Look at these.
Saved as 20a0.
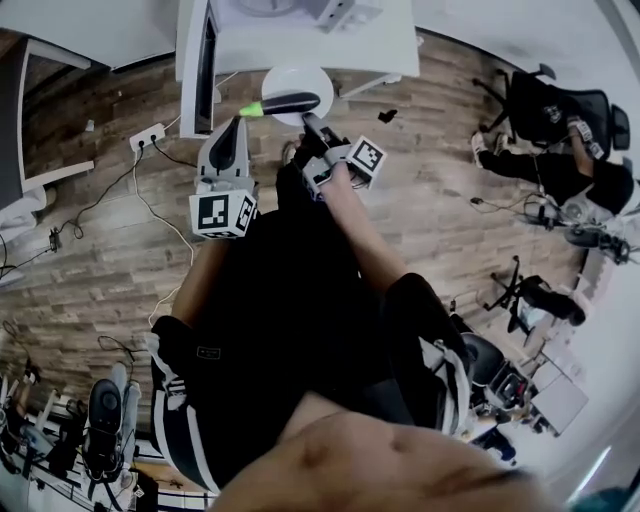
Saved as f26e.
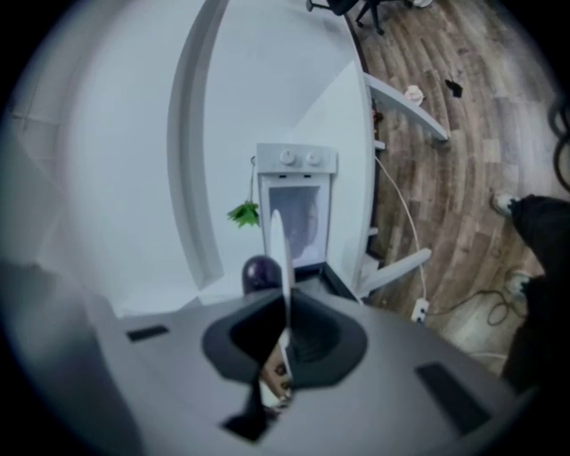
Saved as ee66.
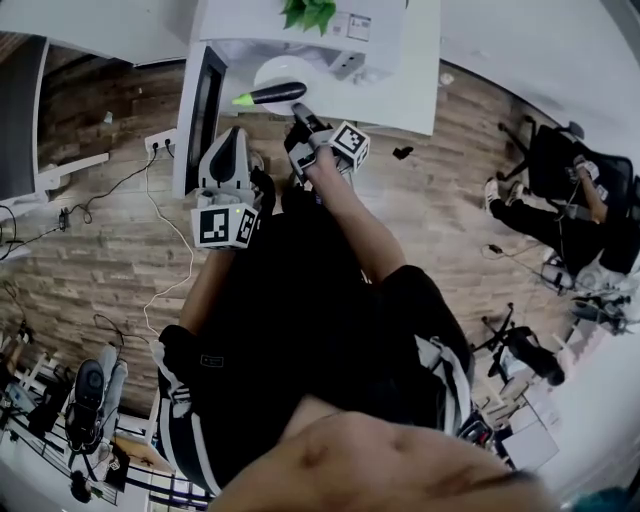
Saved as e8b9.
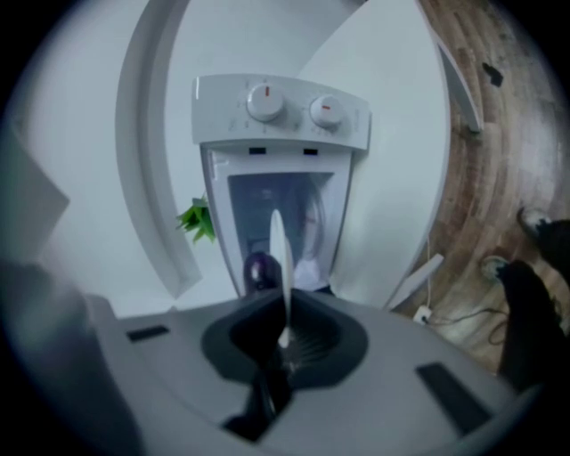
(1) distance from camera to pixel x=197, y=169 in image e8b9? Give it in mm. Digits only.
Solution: 525
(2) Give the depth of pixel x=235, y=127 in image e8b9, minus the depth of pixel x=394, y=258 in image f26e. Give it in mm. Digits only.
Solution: -728
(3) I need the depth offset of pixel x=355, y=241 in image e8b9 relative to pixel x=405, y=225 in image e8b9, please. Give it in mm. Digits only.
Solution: 101
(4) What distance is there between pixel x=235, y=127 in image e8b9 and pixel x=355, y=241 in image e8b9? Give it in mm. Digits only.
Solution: 270
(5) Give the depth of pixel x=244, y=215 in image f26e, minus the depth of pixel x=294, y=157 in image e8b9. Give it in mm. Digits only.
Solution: 290
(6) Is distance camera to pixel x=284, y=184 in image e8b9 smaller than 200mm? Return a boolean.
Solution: False
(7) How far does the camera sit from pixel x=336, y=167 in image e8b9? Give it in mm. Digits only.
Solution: 214
